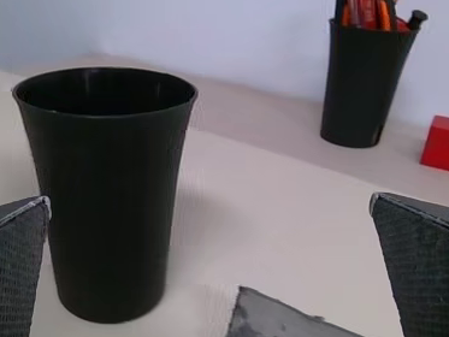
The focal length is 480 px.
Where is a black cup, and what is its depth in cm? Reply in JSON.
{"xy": [108, 211], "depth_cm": 20.7}
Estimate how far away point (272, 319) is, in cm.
24.4
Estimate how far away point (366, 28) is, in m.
0.438
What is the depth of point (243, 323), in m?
0.243
